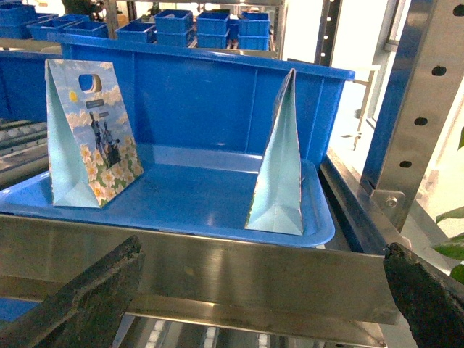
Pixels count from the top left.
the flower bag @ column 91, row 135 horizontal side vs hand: Left.
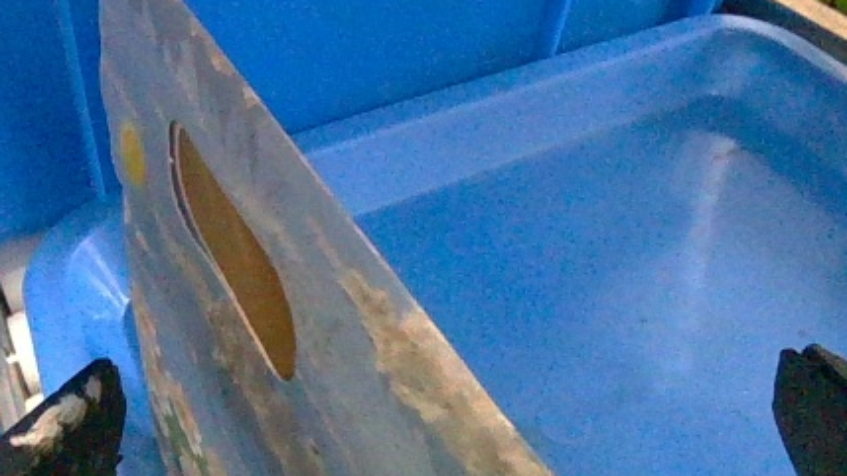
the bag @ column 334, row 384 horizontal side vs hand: Left.
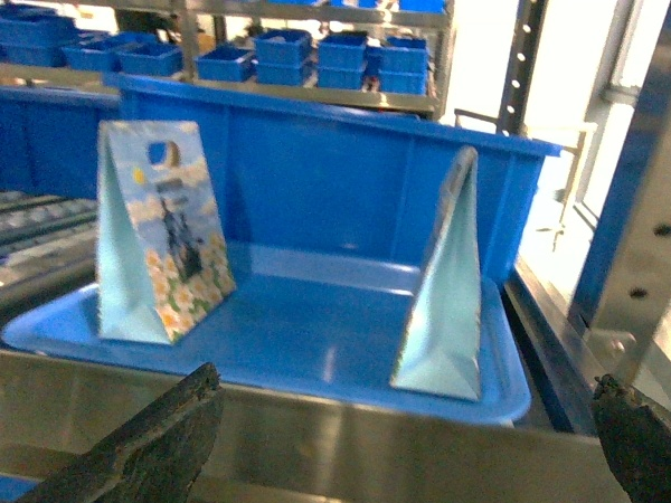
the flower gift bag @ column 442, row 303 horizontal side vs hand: Right.
